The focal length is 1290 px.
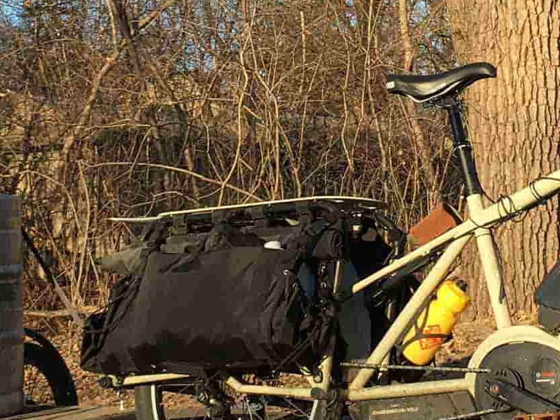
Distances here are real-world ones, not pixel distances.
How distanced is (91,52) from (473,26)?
367 centimetres

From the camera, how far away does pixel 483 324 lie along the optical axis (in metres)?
8.41

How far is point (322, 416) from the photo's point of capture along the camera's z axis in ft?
15.2

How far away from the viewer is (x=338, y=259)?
15.5ft

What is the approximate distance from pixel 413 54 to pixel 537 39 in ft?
7.89

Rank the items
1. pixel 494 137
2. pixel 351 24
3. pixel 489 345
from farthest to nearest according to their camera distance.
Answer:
pixel 351 24
pixel 494 137
pixel 489 345

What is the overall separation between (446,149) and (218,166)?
1.84m

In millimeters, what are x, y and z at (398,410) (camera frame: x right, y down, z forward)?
(415, 708, 4528)

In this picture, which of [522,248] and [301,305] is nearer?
[301,305]

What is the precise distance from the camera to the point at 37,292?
11.3 meters

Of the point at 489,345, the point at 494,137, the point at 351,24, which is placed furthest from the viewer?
the point at 351,24

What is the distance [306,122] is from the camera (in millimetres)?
10242

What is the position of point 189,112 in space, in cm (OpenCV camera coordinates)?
(-72, -79, 1060)

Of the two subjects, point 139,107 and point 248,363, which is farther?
point 139,107

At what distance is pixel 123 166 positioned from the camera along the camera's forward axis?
35.1 ft

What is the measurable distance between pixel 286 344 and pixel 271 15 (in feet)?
19.9

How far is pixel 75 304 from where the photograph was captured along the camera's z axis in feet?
34.7

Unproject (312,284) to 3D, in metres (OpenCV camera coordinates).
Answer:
(0.12, 0.27, 4.65)

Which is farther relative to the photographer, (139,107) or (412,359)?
(139,107)

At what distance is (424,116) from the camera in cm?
1018

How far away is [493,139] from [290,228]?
3785mm

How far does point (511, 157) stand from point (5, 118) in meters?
4.51

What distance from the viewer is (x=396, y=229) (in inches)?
193
